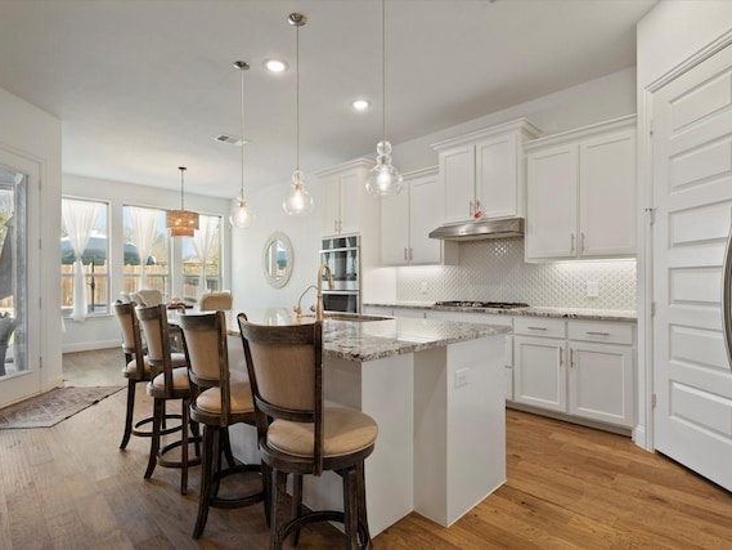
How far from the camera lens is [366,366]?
1.77 m

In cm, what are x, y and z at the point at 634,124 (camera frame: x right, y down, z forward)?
(207, -116, 307)

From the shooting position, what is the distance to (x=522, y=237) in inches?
156

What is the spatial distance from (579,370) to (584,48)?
2.50 meters

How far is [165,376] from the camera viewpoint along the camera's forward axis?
2.20m

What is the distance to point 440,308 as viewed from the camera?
3.96 metres

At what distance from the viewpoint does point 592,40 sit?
2985 mm

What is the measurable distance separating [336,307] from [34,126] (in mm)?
3794

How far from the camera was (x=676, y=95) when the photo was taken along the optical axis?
2.55 metres

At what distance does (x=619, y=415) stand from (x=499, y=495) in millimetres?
1410

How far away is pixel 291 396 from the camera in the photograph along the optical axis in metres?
1.37

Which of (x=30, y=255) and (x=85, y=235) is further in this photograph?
(x=85, y=235)

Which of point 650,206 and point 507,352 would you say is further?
point 507,352

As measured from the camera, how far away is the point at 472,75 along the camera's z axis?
3.45 meters

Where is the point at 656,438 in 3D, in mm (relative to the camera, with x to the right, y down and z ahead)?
(1958, 1101, 2688)

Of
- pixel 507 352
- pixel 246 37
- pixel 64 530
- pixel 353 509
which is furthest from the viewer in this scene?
pixel 507 352

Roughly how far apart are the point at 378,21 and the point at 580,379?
121 inches

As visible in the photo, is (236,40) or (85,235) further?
(85,235)

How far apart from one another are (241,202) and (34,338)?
8.74 feet

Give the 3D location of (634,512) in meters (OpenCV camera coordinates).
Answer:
(1.36, 1.20, 2.02)

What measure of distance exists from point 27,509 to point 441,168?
413cm

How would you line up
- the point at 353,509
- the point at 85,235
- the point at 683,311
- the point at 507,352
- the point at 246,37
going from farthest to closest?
the point at 85,235, the point at 507,352, the point at 246,37, the point at 683,311, the point at 353,509

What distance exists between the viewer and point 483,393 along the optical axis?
213 cm
